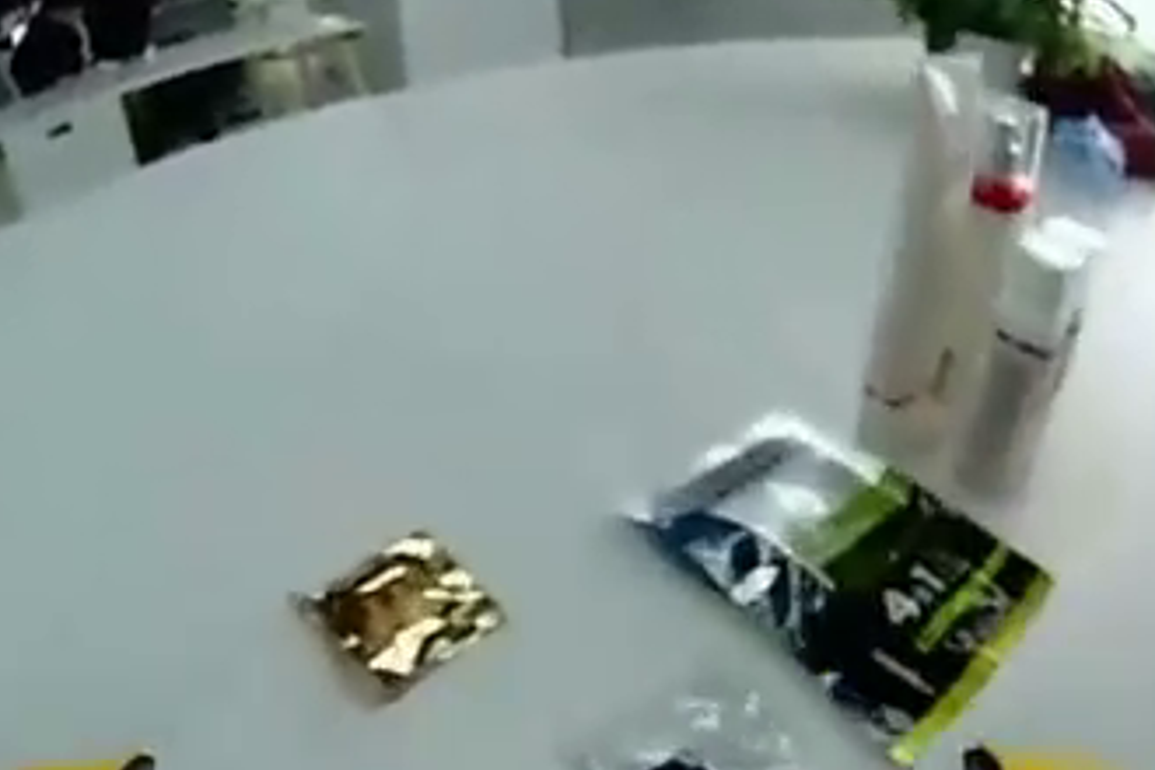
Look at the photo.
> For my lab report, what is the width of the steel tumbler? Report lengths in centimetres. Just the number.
No steel tumbler in this image
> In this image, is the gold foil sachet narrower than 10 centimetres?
Yes
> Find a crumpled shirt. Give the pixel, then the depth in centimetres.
Not visible
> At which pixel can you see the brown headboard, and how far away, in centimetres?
No brown headboard in this image
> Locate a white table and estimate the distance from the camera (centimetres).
(397,390), 39.3 centimetres
